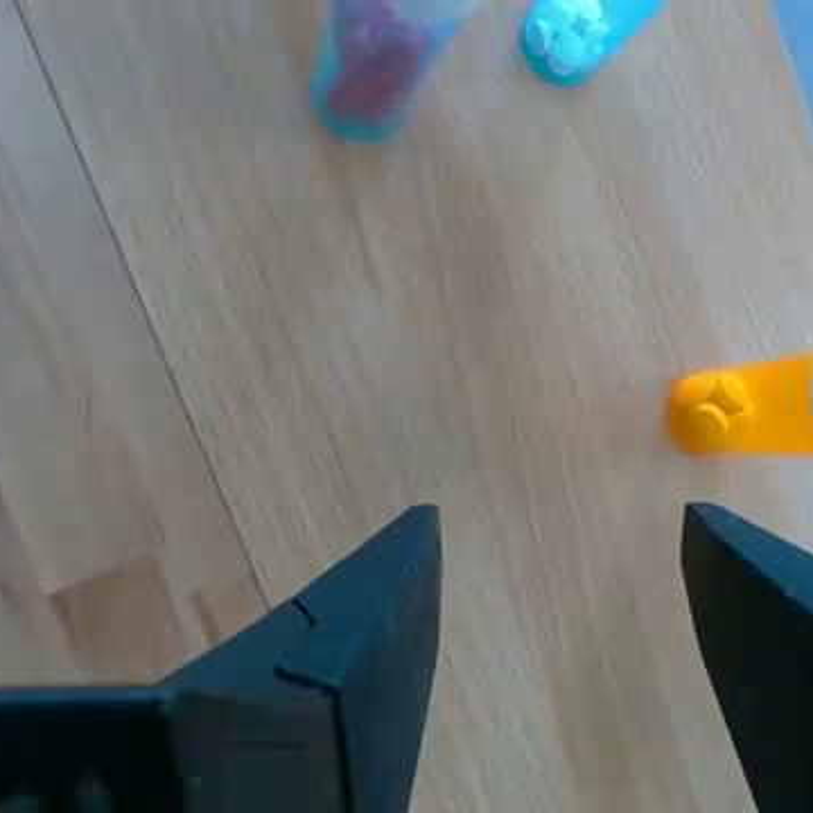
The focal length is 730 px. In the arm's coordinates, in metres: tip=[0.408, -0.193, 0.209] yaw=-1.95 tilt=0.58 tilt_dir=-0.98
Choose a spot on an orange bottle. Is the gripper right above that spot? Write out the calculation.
Orange bottle: at (802, 407)
Where the gripper would land: (448, 517)
Gap right in the picture: about 0.062 m
Gap up in the picture: about 0.024 m
Picture right, in the arm's axes = (cos(yaw), sin(yaw)) = (cos(-1.95), sin(-1.95)) = (-0.370, -0.929)
Picture up, in the arm's axes = (-sin(yaw), cos(yaw)) = (0.929, -0.370)
Move = gap right * picture right + gap up * picture up = 0.062 * (-0.370, -0.929) + 0.024 * (0.929, -0.370) = (-0.001, -0.066) m
Target = tip + move = (0.408, -0.193) + (-0.001, -0.066) = (0.407, -0.259) m
Length of the move = sqrt((-0.001)^2 + (-0.066)^2) = 0.066 m
Lined up (within 0.02 m)? 0.066 >= 0.02, so no
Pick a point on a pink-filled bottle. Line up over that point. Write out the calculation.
Pink-filled bottle: at (373, 59)
Where the gripper would land: (448, 517)
Gap right in the picture: about -0.027 m
Gap up in the picture: about 0.088 m
Picture right, in the arm's axes = (cos(yaw), sin(yaw)) = (cos(-1.95), sin(-1.95)) = (-0.370, -0.929)
Picture up, in the arm's axes = (-sin(yaw), cos(yaw)) = (0.929, -0.370)
Move = gap right * picture right + gap up * picture up = -0.027 * (-0.370, -0.929) + 0.088 * (0.929, -0.370) = (0.092, -0.007) m
Target = tip + move = (0.408, -0.193) + (0.092, -0.007) = (0.500, -0.200) m
Length of the move = sqrt(0.092^2 + (-0.007)^2) = 0.092 m
Lined up before moving (within 0.02 m)? 0.092 >= 0.02, so no
